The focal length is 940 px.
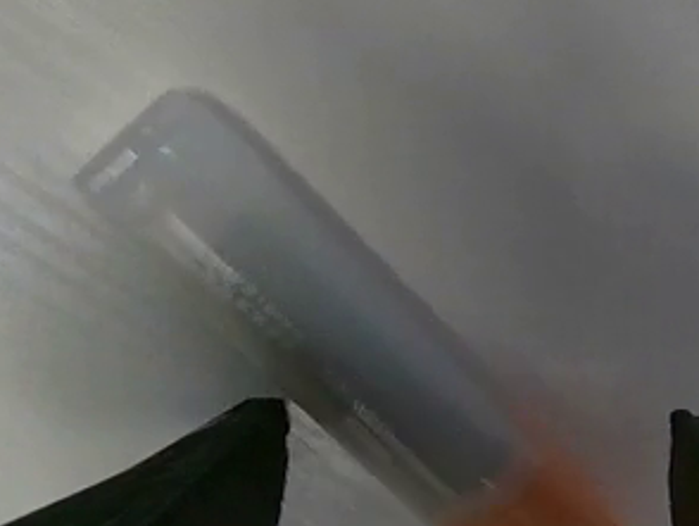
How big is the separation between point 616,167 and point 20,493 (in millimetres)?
111

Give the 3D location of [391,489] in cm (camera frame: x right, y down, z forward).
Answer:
(0.7, 3.8, 15.5)

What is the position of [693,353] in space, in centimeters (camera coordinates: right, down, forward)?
(6.0, 1.6, 15.7)

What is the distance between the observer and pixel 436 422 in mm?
148

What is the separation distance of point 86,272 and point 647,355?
3.62 inches

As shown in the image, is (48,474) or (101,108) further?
(48,474)

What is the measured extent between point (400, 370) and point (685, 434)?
0.045m

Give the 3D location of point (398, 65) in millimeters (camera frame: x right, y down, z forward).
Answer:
(7, -29, 139)

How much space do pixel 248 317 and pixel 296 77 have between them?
0.123 feet

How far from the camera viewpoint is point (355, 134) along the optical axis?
143mm

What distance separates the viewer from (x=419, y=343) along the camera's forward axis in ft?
0.494

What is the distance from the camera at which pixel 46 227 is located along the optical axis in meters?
0.147

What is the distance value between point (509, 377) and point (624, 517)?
0.039 m

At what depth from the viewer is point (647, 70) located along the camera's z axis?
0.457 ft

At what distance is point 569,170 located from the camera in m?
0.145

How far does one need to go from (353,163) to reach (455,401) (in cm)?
4.1

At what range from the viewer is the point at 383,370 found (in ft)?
0.484

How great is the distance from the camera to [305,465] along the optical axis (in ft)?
0.533

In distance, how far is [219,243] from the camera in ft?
0.485
